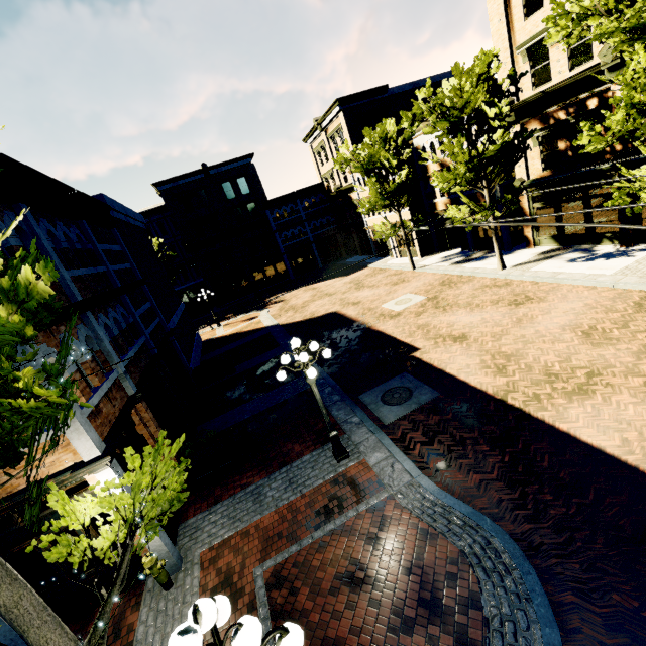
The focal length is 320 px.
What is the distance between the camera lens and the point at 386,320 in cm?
1748

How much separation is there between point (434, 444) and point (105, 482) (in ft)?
23.4

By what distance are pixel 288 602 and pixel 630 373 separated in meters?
9.69

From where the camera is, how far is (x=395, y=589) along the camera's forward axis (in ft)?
18.3

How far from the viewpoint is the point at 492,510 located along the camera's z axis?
20.9 feet

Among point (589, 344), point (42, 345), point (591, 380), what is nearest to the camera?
point (42, 345)

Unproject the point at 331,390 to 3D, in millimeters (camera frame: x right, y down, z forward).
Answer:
(329, 2573, 12383)

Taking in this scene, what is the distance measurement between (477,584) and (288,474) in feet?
16.6

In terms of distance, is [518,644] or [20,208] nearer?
[518,644]

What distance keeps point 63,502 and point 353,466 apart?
19.8 feet

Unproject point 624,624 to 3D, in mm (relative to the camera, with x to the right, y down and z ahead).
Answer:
(4103, 4103, 4398)

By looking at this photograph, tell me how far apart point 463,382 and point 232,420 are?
8693 millimetres

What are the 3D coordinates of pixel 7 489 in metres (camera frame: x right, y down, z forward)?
(-5.89, 3.10, 6.04)

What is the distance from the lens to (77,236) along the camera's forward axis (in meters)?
10.6

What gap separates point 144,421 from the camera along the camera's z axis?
9.29 m

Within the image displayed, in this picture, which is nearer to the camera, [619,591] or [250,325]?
[619,591]

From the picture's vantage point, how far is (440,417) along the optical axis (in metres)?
9.22

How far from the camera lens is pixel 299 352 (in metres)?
7.84

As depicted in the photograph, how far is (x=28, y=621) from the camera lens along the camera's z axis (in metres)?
3.26

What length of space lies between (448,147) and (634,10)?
8932 millimetres

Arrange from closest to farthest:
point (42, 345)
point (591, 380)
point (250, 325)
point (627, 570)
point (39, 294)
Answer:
point (39, 294)
point (627, 570)
point (42, 345)
point (591, 380)
point (250, 325)

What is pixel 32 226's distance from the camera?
7637 millimetres

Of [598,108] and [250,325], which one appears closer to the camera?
[598,108]
